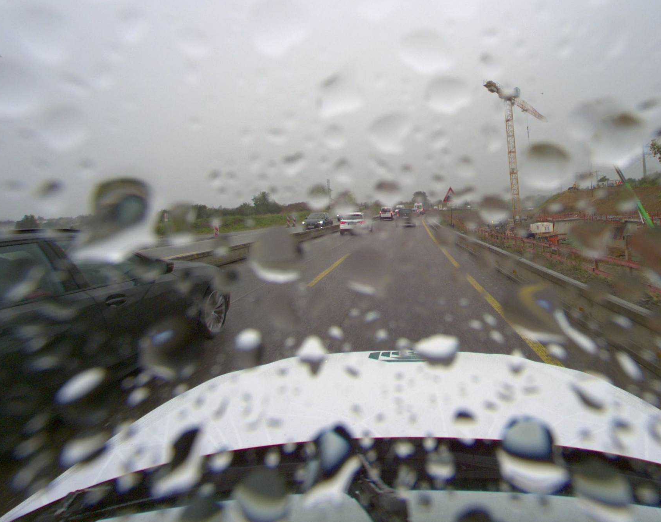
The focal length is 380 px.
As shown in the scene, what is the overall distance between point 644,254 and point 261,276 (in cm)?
3898

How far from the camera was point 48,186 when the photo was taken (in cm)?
1588

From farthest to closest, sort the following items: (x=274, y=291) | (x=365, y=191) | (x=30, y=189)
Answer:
(x=365, y=191) → (x=30, y=189) → (x=274, y=291)

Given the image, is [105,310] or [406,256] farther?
[406,256]

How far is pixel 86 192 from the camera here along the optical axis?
16.4 metres

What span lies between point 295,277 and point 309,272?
28.8 inches

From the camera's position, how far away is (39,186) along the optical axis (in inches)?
622

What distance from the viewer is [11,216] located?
15.5 meters

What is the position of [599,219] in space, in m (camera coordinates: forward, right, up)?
(58.53, 46.92, 6.62)

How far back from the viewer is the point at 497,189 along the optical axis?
79.4 feet

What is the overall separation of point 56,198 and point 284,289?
12863 millimetres

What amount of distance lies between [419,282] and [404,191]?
1953cm

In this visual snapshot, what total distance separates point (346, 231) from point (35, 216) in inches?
551

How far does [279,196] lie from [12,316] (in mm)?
38559

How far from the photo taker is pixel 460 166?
81.8 ft

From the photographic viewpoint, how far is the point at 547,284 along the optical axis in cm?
567

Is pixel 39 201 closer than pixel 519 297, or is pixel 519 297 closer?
pixel 519 297

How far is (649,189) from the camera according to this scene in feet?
193

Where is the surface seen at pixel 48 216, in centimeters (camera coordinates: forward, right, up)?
(1590, -1019, 177)

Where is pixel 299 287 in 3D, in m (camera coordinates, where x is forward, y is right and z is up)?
(8.02, -0.54, -0.51)

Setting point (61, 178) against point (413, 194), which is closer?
point (61, 178)

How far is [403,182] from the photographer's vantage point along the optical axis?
103ft

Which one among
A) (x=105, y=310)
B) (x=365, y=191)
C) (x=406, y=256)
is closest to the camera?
(x=105, y=310)
